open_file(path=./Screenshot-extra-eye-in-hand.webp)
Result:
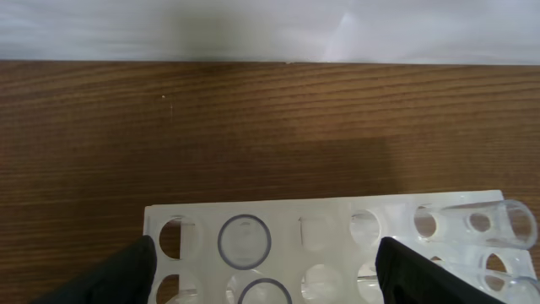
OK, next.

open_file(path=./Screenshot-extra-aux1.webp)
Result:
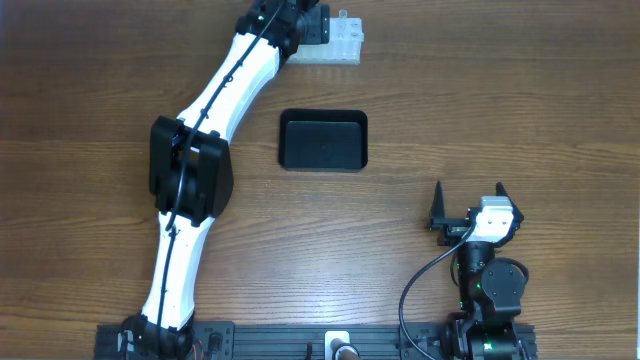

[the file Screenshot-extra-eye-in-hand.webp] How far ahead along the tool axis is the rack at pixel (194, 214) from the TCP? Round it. About 3cm
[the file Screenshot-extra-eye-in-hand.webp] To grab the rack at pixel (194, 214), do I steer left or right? Left
